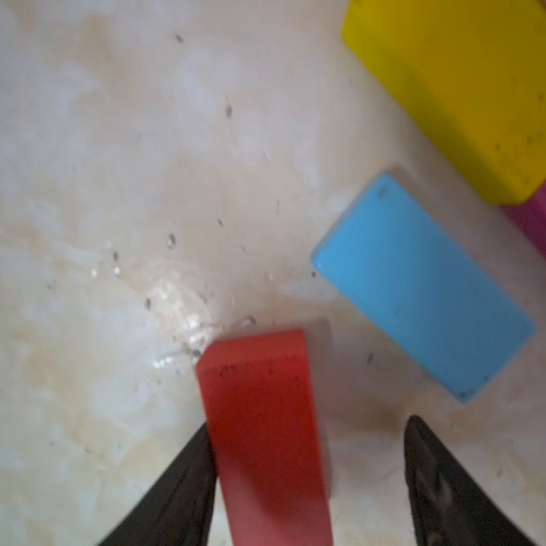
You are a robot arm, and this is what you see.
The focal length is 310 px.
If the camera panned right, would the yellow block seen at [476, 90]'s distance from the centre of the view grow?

no

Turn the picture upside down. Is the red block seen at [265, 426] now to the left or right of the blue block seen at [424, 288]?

right

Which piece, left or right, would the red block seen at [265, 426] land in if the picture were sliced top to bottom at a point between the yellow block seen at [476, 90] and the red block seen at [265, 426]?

left

